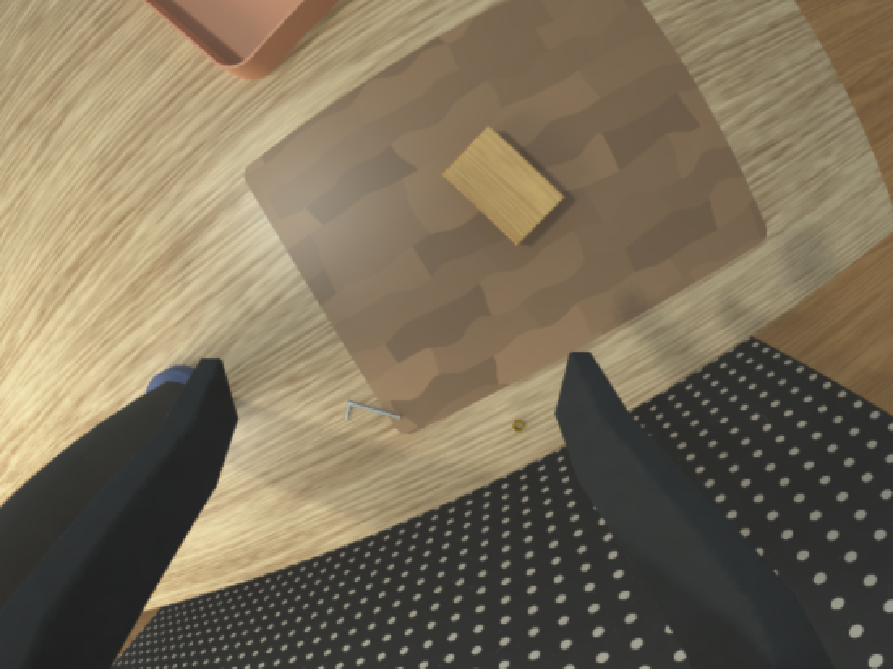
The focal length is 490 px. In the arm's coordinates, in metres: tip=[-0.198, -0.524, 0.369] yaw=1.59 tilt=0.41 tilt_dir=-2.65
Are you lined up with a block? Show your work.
Block: pixel (503, 185)
Where the gripper would land: (462, 268)
Offset right in the image ≈ 0.031 m
Offset up in the image ≈ 0.064 m
Image right, in the arm's axes = (cos(yaw), sin(yaw)) = (cos(1.59), sin(1.59)) = (-0.019, 1.000)
Image up, in the arm's axes = (-sin(yaw), cos(yaw)) = (-1.000, -0.019)
Move = offset right × image right + offset up × image up = 0.031 × (-0.019, 1.000) + 0.064 × (-1.000, -0.019) = (-0.065, 0.030) m
Target = tip + move = (-0.198, -0.524) + (-0.065, 0.030) = (-0.263, -0.494) m
Distance to move = √((-0.065)² + 0.030²) = 0.072 m
Lined up (within 0.02 m)? 0.072 ≥ 0.02, so no
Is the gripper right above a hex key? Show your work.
Hex key: pixel (370, 409)
Where the gripper would land: (462, 268)
Offset right in the image ≈ -0.078 m
Offset up in the image ≈ -0.124 m
Image right, in the arm's axes = (cos(yaw), sin(yaw)) = (cos(1.59), sin(1.59)) = (-0.019, 1.000)
Image up, in the arm's axes = (-sin(yaw), cos(yaw)) = (-1.000, -0.019)
Move = offset right × image right + offset up × image up = -0.078 × (-0.019, 1.000) + (-0.124) × (-1.000, -0.019) = (0.125, -0.076) m
Target = tip + move = (-0.198, -0.524) + (0.125, -0.076) = (-0.073, -0.600) m
Distance to move = √(0.125² + (-0.076)²) = 0.146 m
Lined up (within 0.02 m)? 0.146 ≥ 0.02, so no
